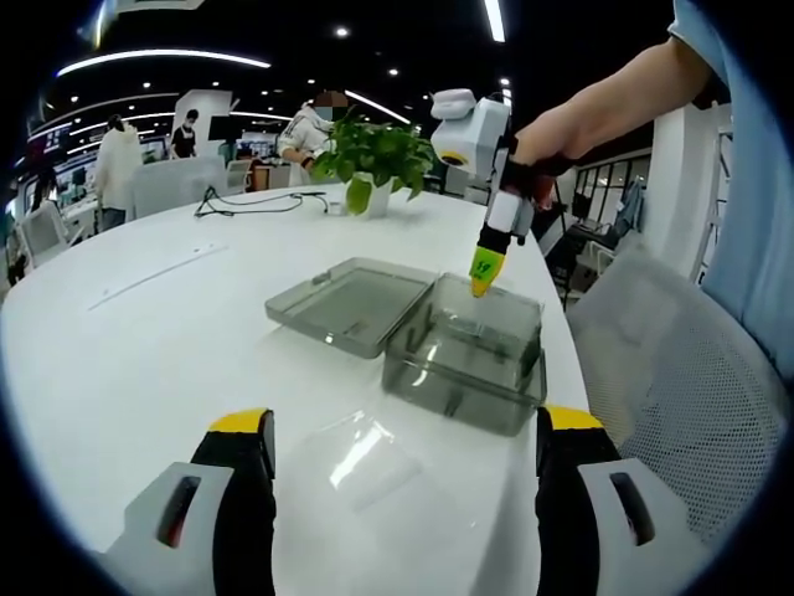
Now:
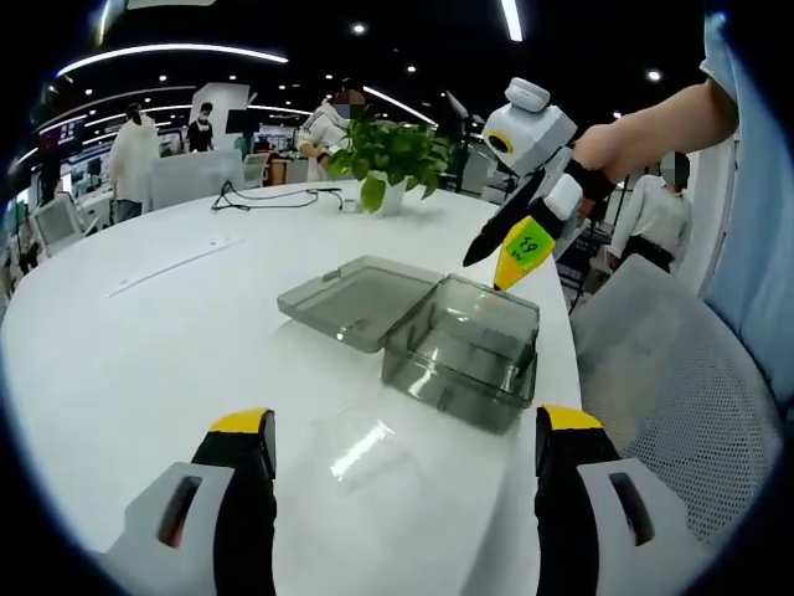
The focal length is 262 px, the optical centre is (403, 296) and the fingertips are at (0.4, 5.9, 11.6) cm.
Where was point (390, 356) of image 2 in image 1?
[390, 361]
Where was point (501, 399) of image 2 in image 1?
[509, 398]
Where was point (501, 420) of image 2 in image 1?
[511, 421]
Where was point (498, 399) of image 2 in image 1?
[505, 398]
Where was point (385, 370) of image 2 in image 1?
[385, 376]
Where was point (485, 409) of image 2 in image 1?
[493, 410]
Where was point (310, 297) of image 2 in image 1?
[300, 302]
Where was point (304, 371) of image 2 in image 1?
[297, 380]
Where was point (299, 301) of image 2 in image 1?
[288, 306]
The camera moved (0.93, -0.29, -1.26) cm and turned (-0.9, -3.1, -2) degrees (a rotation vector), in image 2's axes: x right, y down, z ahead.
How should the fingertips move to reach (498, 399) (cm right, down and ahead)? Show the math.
Match in image 1: (505, 398)
Lens distortion: too large to triangulate
Depth ≈ 15.9 cm
Right of the camera ≈ 6.4 cm
Down from the camera ≈ 6.9 cm
From the fingertips = (right, down, depth) − fingertips = (6.4, 6.9, 15.9) − (0.4, 5.9, 11.6) = (6.0, 1.0, 4.3) cm
Between the fingers? no
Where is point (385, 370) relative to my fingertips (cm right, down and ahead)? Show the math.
Match in image 1: (385, 376)
Lens distortion: small
Without the rotation = (385, 376) rotated by (0.9, 3.1, 2) degrees = (397, 371)
Parallax in x = 397 − 385 = 12 px
Pixels from centre = 397 − 403 = -6 px
Depth = (focal length × move right − pixels from centre × move ahead) / parallax = (262 × 0.93 − (-6) × (-1.26)) / 12 = (243.66 − 7.56) / 12 = 236.1 / 12 = 19.7 cm
Right of the camera = (x − centre x) × depth / focal length = (385 − 403) × 19.7 / 262 = -1.4 cm
Down from the camera = (y − centre y) × depth / focal length = (370 − 296) × 19.7 / 262 = 5.6 cm
From the fingertips = (right, down, depth) − fingertips = (-1.4, 5.6, 19.7) − (0.4, 5.9, 11.6) = (-1.8, -0.3, 8.1) cm
Between the fingers? no
